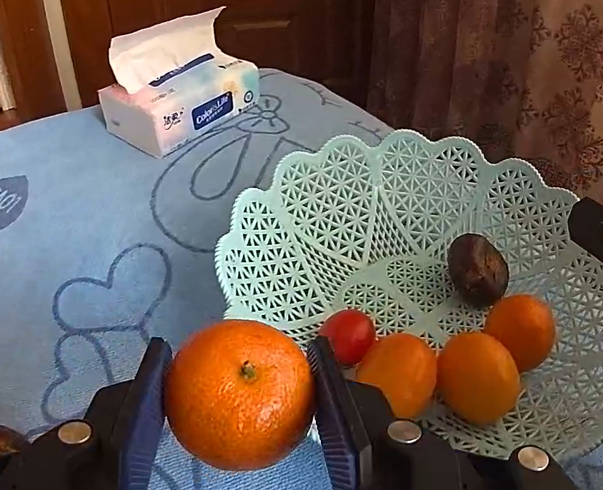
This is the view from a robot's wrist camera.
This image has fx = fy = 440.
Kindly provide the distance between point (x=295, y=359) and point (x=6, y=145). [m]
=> about 0.415 meters
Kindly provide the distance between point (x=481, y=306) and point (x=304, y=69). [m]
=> about 1.022 meters
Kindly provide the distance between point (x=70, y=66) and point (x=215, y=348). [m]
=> about 1.164 meters
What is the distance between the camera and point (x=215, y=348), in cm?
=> about 10.1 centimeters
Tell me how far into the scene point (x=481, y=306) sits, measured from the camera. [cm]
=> about 23.4 centimeters
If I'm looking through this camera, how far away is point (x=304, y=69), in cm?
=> about 111.9 centimeters
